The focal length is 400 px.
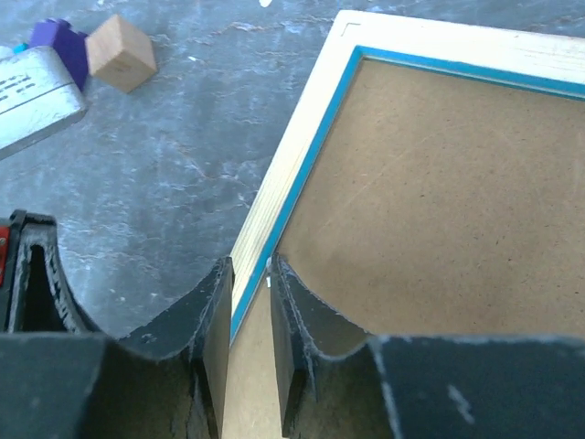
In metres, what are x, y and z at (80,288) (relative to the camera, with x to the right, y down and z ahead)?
(-0.142, 0.046, 0.251)

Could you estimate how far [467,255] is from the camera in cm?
15.1

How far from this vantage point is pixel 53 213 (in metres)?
0.276

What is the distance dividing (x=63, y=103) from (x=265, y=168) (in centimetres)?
10.3

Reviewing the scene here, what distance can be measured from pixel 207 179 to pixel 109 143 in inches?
3.69

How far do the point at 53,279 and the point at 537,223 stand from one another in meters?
0.165

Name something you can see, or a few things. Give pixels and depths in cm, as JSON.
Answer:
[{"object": "wooden cube", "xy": [121, 51], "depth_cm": 22.8}, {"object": "purple block", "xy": [66, 41], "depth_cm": 26.7}, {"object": "backing board", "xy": [463, 201], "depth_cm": 15.5}]

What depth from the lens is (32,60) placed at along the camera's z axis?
0.115m

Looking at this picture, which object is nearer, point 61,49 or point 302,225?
point 302,225

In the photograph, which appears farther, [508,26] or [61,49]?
[61,49]

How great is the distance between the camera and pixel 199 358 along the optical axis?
2.47 inches

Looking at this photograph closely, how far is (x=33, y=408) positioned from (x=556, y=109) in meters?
0.174

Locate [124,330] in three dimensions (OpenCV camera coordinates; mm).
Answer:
(-101, 67, 228)

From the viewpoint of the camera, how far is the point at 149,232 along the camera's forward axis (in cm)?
23.1

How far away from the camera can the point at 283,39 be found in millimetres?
211

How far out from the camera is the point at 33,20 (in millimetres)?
334

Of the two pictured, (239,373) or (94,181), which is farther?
(94,181)

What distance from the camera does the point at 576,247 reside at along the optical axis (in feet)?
0.456
